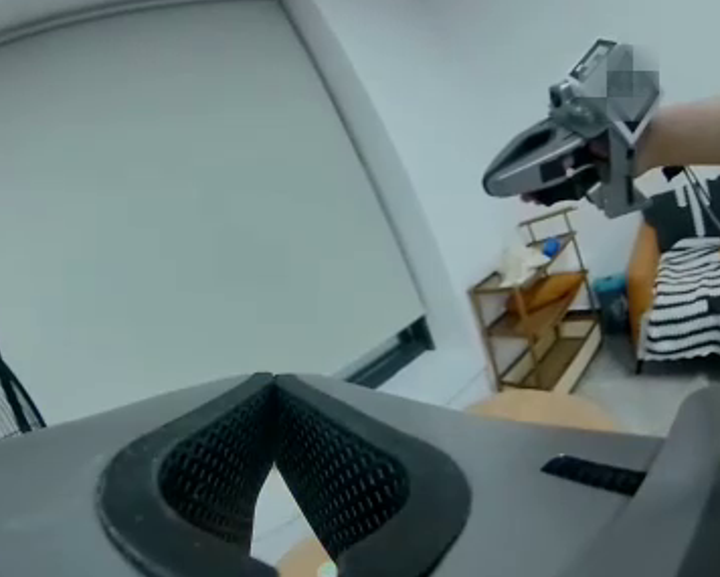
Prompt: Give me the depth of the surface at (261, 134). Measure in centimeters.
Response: 116.1 cm

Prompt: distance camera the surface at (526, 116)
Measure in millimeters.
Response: 1741 mm

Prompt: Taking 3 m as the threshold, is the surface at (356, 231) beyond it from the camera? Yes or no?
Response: No

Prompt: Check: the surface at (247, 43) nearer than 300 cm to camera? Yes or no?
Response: Yes

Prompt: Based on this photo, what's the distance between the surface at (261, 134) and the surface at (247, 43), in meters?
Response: 0.541 m

